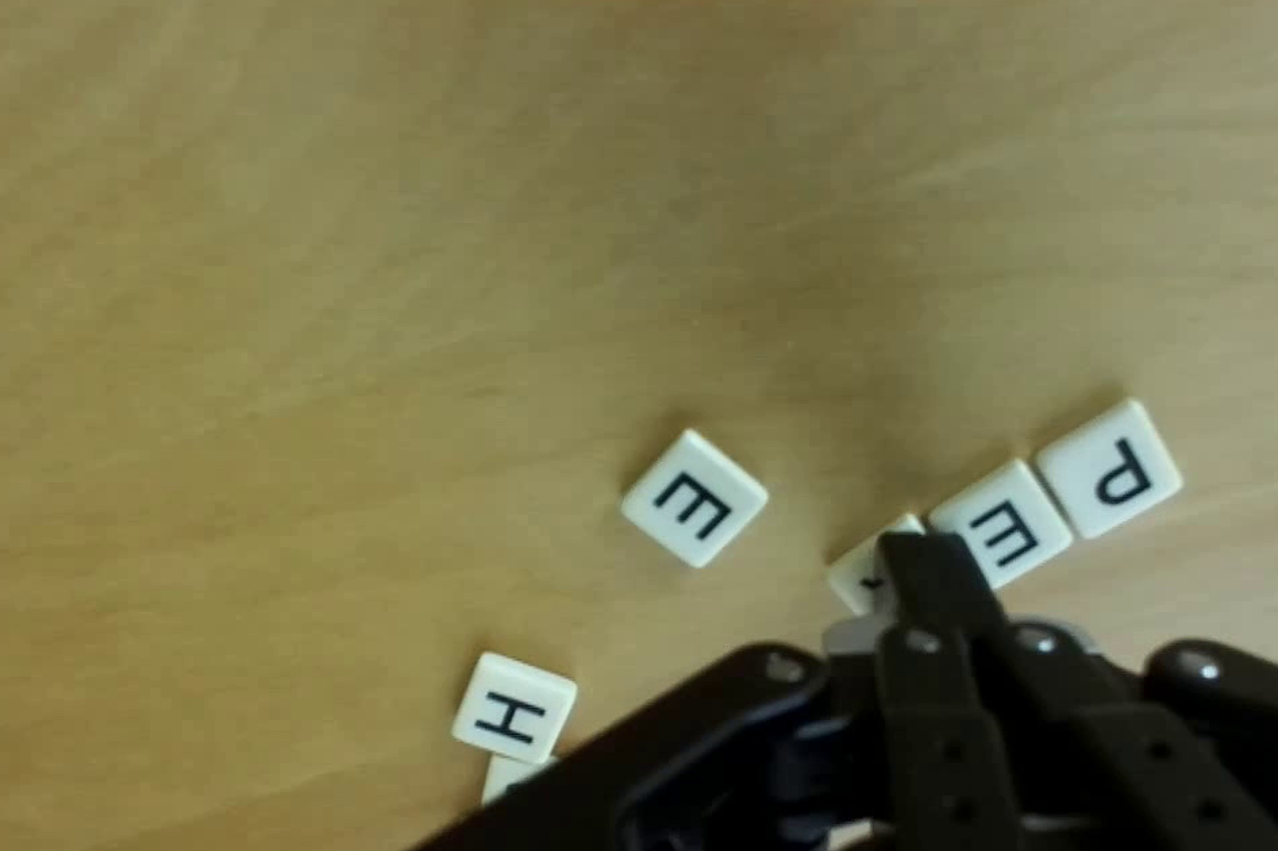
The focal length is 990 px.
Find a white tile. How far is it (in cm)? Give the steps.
Position in the image: (1107, 466)
Edges: (1058, 500), (1162, 441)
Size in pixels = √((1162 − 1058)² + (500 − 441)²) = 120 px
Physical size ≈ 1.9 cm
Depth = focal length × physical size ÷ size in pixels = 990 × 1.9 ÷ 120 = 15.7 cm
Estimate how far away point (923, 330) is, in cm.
16.0
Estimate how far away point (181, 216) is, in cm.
14.9
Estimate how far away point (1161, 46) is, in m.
0.14
